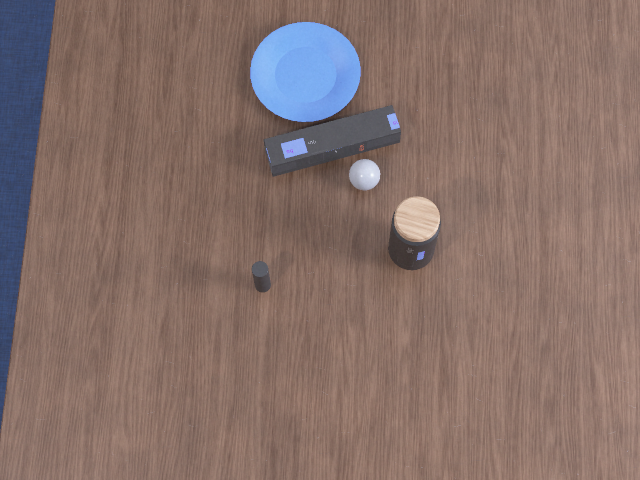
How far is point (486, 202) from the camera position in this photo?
1.71 metres

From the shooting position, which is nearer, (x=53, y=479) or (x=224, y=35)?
(x=53, y=479)

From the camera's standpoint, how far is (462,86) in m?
1.76

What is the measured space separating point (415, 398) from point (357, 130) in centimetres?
37.3

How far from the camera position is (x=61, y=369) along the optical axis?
163.8 cm

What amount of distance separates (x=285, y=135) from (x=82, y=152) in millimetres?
289

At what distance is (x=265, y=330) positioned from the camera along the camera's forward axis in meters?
1.65

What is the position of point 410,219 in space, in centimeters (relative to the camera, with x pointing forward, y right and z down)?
(156.1, 11.4, -2.6)

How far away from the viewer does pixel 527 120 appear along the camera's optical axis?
1.75 meters

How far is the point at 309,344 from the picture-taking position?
164.6cm

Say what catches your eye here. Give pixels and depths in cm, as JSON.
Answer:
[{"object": "plate", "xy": [305, 71], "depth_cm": 176.9}, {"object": "box", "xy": [332, 140], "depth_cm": 169.5}]

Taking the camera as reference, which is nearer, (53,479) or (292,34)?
(53,479)

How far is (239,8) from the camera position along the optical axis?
71.12 inches

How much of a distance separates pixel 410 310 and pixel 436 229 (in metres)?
0.15

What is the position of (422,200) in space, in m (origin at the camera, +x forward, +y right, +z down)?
(1.569, 0.130, -0.050)

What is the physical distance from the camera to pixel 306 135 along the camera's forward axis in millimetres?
1698

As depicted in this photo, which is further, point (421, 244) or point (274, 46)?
point (274, 46)

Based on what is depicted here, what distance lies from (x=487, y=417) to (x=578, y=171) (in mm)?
371
